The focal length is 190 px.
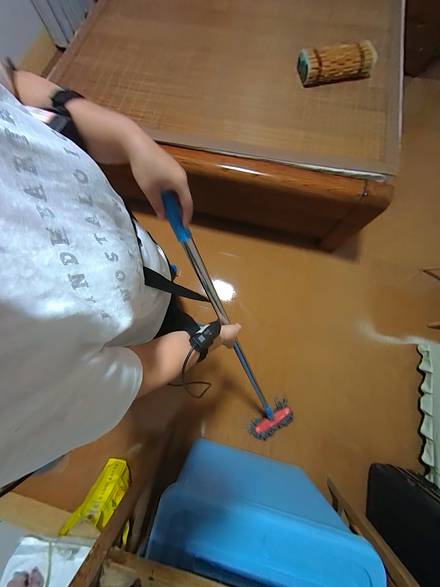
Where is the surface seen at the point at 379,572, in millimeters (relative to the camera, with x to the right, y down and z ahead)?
(471, 822, 558)

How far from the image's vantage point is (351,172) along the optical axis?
2.818 feet

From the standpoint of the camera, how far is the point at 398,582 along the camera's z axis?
1.927ft

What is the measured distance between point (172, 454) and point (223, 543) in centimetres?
53.8

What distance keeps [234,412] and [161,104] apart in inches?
69.76

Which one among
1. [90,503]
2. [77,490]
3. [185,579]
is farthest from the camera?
[77,490]

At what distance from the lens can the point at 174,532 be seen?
0.577 metres

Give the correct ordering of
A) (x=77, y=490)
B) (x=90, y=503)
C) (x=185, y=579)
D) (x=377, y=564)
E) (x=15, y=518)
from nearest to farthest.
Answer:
(x=185, y=579)
(x=377, y=564)
(x=90, y=503)
(x=15, y=518)
(x=77, y=490)

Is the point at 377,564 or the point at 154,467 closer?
the point at 377,564

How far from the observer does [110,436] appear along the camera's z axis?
118.8 cm

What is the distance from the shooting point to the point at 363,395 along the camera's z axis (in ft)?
3.937

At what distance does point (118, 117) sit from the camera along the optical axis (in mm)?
245

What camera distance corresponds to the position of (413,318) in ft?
4.484

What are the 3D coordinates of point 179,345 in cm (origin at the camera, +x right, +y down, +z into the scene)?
(-7.8, 10.1, 36.3)

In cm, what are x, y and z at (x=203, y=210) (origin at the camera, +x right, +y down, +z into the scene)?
(-10.1, -50.0, 113.3)

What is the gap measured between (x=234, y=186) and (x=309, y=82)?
0.695 meters

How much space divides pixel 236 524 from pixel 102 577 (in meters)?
0.365

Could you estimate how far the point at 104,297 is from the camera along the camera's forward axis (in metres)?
0.199

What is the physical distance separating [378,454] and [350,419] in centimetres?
17.8

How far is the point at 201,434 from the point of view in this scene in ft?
3.385

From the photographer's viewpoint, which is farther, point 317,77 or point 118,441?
point 118,441

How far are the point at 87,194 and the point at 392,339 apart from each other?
198.3 cm
